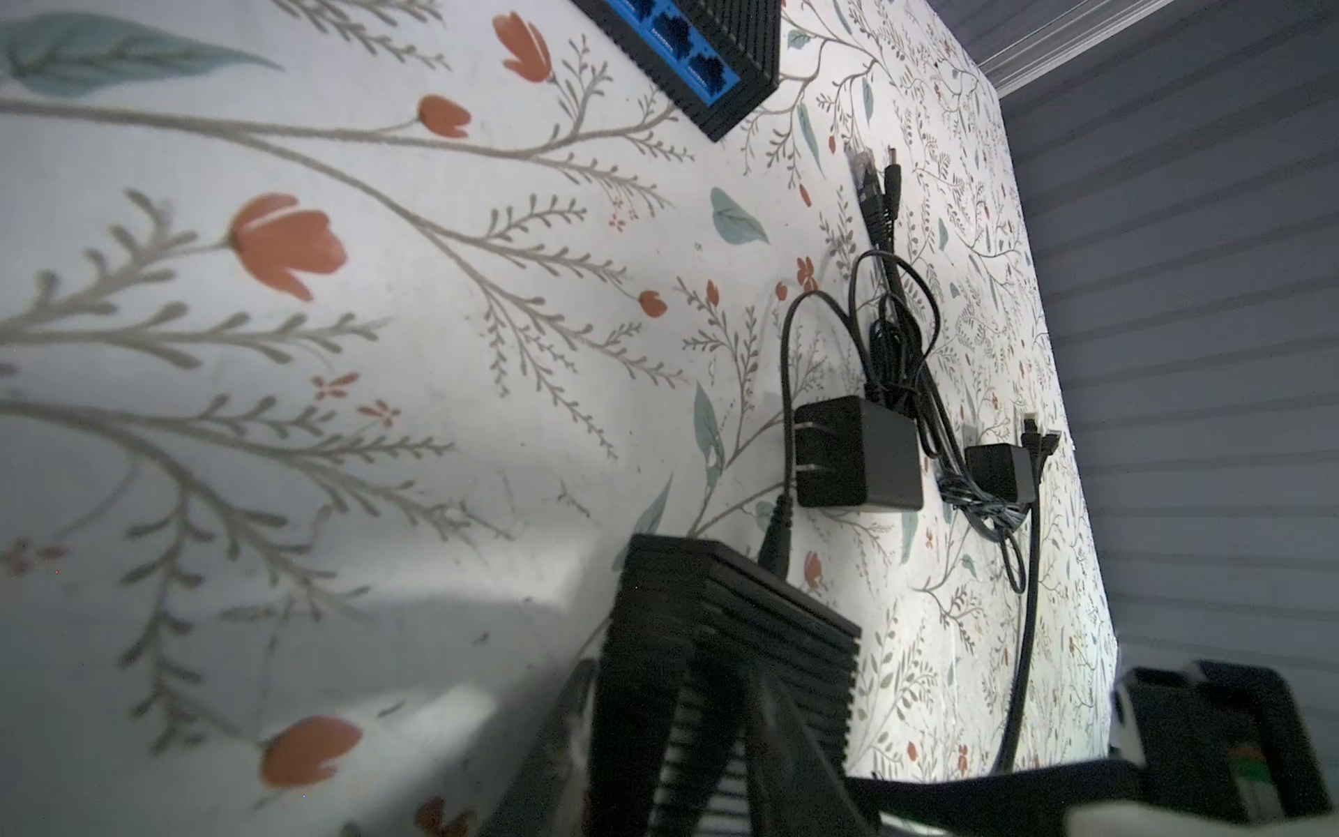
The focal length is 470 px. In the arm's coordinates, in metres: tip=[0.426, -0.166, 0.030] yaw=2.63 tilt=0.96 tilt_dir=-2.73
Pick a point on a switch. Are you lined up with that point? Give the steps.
Switch: pixel (731, 616)
Where the gripper would land if lowered straight down: (666, 690)
Offset right in the image ≈ 0.010 m
Offset up in the image ≈ 0.013 m
Image right, in the arm's axes = (cos(yaw), sin(yaw)) = (cos(2.63), sin(2.63)) = (-0.872, 0.490)
Image up, in the arm's axes = (-sin(yaw), cos(yaw)) = (-0.490, -0.872)
Move = offset right × image right + offset up × image up = 0.010 × (-0.872, 0.490) + 0.013 × (-0.490, -0.872) = (-0.015, -0.006) m
New position = tip + move = (0.426, -0.166) + (-0.015, -0.006) = (0.411, -0.172) m
Distance to move = √((-0.015)² + (-0.006)²) = 0.016 m
Lined up (within 0.02 m)? 0.016 < 0.02, so yes
